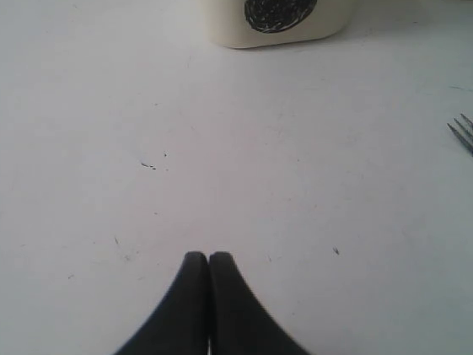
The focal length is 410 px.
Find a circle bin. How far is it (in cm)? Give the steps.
Location: (279, 17)
Endpoints: (205, 18), (349, 18)
Apparent size = 349 - 205 = 144 px
Physical size ~ 12.4 cm
Distance from the camera = focal length * physical size / apparent size = 410 * 12.4 / 144 = 35.3 cm
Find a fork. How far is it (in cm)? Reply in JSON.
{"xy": [464, 130], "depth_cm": 31.6}
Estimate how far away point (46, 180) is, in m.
0.32
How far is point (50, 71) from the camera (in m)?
0.40
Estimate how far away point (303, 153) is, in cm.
31.3
